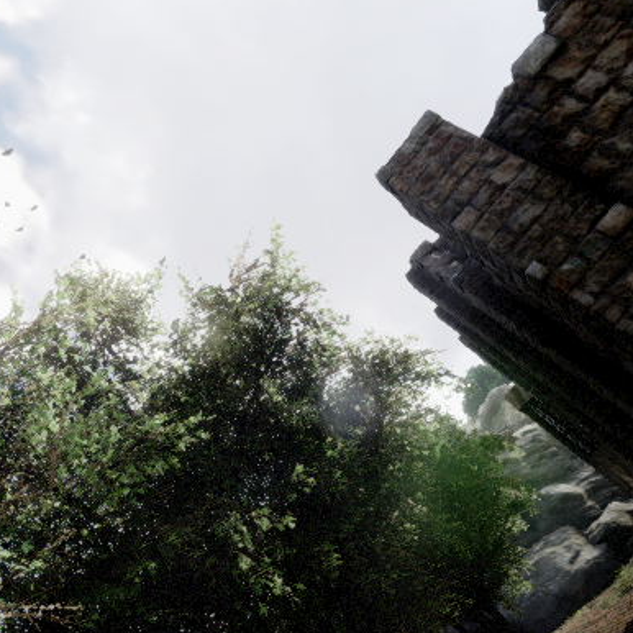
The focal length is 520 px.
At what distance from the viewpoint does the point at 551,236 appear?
7696mm

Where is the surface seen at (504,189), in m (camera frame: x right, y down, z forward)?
(2.70, -1.81, 8.21)

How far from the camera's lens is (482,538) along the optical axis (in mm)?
19748

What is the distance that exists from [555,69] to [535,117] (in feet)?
2.62

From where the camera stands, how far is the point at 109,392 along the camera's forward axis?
9991 mm

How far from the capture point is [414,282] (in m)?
19.6

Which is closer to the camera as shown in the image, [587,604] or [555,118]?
[555,118]

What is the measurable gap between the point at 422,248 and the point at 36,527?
1476 cm

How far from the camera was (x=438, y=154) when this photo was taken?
8925 millimetres

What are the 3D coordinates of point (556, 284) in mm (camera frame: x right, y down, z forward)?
(3182, -382, 7467)

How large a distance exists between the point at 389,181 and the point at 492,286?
5035 millimetres

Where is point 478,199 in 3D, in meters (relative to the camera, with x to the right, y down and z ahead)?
(2.37, -1.71, 8.35)

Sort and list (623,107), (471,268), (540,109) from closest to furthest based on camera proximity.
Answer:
(623,107)
(540,109)
(471,268)

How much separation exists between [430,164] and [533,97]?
5.81ft

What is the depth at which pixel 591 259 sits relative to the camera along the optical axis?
738 centimetres

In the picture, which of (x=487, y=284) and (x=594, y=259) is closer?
(x=594, y=259)

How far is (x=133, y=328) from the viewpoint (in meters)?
11.2

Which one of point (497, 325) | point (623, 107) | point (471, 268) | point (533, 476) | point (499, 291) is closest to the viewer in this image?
point (623, 107)

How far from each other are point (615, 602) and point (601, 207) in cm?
2245

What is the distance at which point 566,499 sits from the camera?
1293 inches

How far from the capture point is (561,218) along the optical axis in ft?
25.3

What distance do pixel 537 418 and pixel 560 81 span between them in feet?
18.4

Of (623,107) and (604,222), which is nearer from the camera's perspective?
(604,222)
